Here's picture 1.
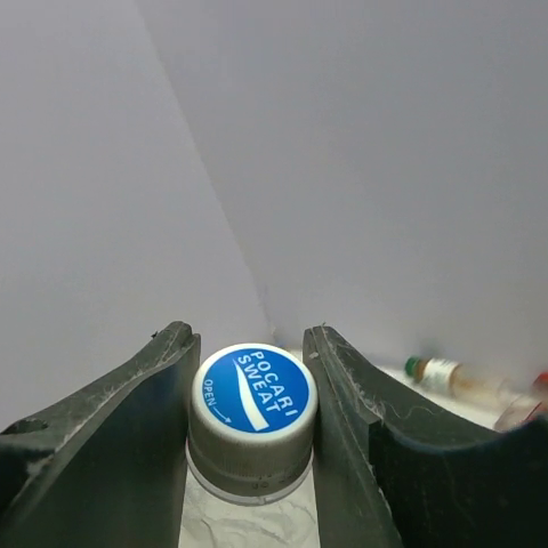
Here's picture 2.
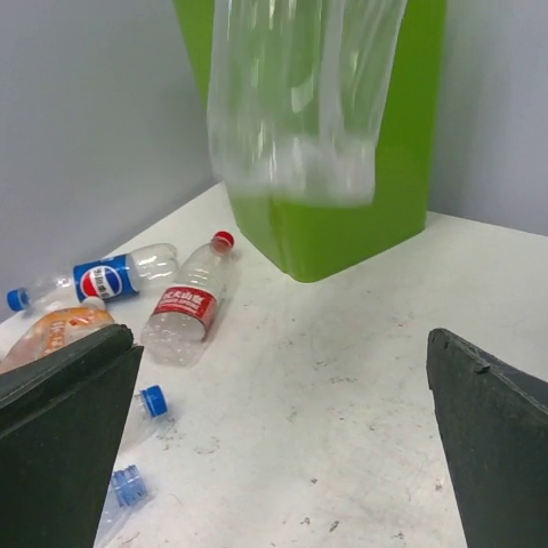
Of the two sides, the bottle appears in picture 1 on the right.
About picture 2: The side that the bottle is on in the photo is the left.
